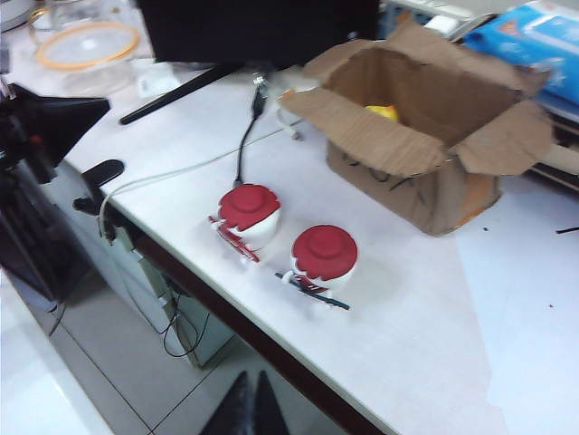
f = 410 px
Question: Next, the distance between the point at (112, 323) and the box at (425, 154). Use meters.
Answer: 1.18 m.

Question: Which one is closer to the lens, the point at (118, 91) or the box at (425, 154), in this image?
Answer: The box at (425, 154).

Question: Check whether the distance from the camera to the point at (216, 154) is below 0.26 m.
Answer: Nope.

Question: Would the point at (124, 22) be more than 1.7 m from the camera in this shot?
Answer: Nope.

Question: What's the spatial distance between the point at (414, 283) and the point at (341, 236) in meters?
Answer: 0.11 m.

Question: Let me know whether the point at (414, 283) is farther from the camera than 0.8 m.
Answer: Nope.

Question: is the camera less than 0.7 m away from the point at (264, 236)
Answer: Yep.

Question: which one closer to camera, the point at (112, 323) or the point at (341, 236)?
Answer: The point at (341, 236).

